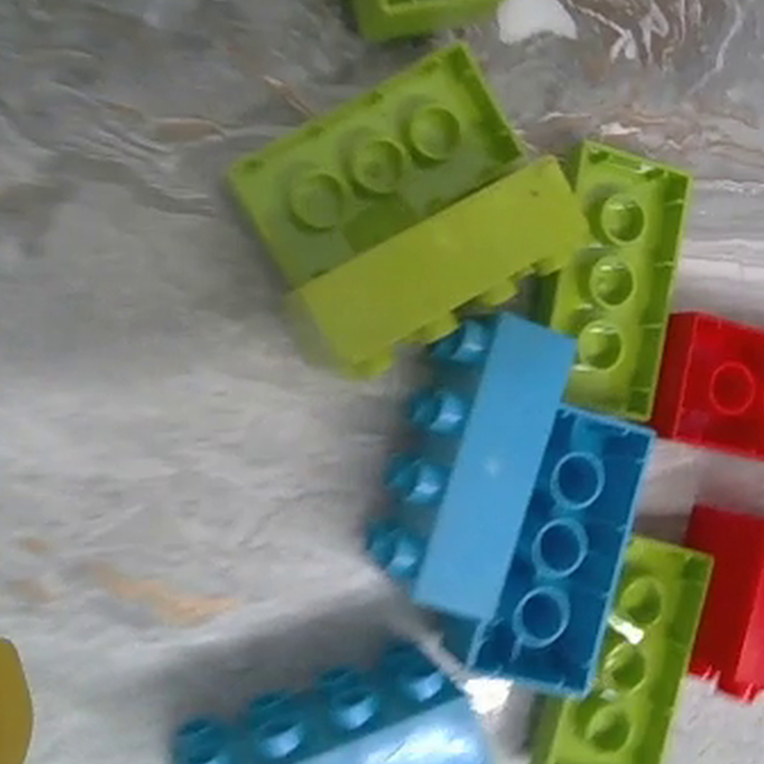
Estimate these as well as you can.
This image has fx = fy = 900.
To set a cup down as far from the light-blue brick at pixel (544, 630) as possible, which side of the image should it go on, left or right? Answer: left
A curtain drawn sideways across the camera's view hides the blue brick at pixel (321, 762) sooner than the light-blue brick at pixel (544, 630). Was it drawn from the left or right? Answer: left
